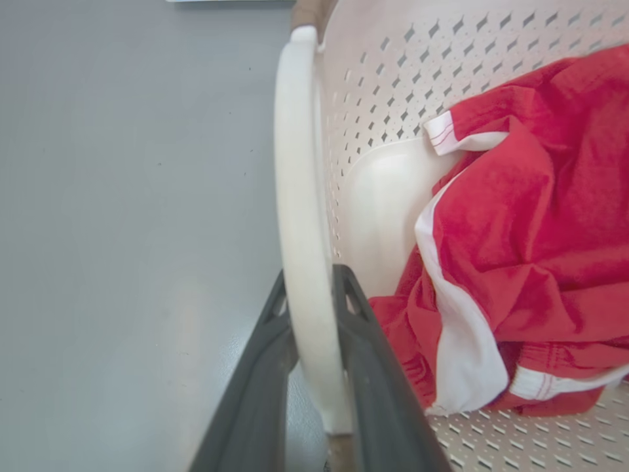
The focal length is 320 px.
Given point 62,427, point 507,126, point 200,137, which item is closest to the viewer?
point 507,126

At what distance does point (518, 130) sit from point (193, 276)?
0.322m

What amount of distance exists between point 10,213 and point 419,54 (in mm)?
459

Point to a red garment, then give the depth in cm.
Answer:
[559, 217], 17.2 cm

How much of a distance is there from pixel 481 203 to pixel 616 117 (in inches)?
3.22

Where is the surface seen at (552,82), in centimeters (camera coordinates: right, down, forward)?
(14.2, -9.2, 18.6)

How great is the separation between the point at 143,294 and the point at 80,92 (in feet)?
0.897

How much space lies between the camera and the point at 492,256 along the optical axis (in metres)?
0.174

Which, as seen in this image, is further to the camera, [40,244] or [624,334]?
[40,244]

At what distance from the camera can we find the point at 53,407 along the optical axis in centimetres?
30.4

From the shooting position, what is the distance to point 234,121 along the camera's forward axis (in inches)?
16.32

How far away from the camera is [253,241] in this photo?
1.167 feet

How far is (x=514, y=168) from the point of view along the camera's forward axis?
0.175 meters

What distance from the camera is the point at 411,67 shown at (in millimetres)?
195

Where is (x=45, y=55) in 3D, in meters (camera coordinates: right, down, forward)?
(-0.348, -0.234, 0.414)

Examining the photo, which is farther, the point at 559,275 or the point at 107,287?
the point at 107,287

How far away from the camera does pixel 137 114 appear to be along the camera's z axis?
409 mm

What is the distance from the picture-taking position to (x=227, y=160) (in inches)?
15.77
